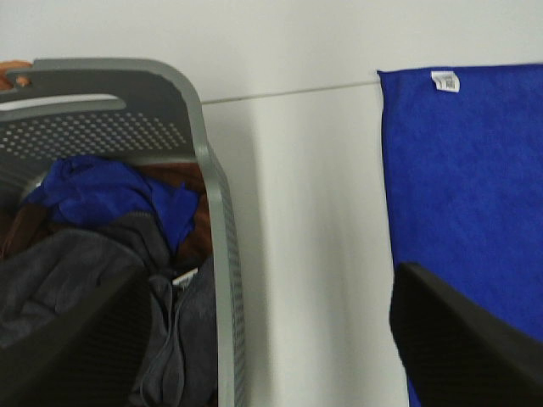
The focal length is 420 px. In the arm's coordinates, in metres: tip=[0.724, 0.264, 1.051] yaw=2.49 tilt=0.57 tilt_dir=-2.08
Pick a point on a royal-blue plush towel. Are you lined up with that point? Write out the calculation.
Royal-blue plush towel: pixel (462, 152)
Going straight down, the gripper lands at: (289, 278)
Error right in the image ~ 0.187 m
Error up in the image ~ 0.139 m
Image right, in the arm's axes = (cos(yaw), sin(yaw)) = (cos(2.49), sin(2.49)) = (-0.795, 0.606)
Image up, in the arm's axes = (-sin(yaw), cos(yaw)) = (-0.606, -0.795)
Move = error right * image right + error up * image up = 0.187 * (-0.795, 0.606) + 0.139 * (-0.606, -0.795) = (-0.233, 0.003) m
New position = tip + move = (0.724, 0.264) + (-0.233, 0.003) = (0.491, 0.267) m
Length of the move = sqrt((-0.233)**2 + 0.003**2) = 0.233 m
Lined up (within 0.02 m)? 0.233 >= 0.02, so no
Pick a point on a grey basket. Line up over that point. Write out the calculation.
Grey basket: pixel (148, 122)
Going straight down, the gripper lands at: (289, 278)
Error right in the image ~ -0.130 m
Error up in the image ~ 0.141 m
Image right, in the arm's axes = (cos(yaw), sin(yaw)) = (cos(2.49), sin(2.49)) = (-0.795, 0.606)
Image up, in the arm's axes = (-sin(yaw), cos(yaw)) = (-0.606, -0.795)
Move = error right * image right + error up * image up = -0.130 * (-0.795, 0.606) + 0.141 * (-0.606, -0.795) = (0.018, -0.191) m
New position = tip + move = (0.724, 0.264) + (0.018, -0.191) = (0.742, 0.073) m
Length of the move = sqrt(0.018**2 + (-0.191)**2) = 0.192 m
Lined up before moving (within 0.02 m)? 0.192 >= 0.02, so no
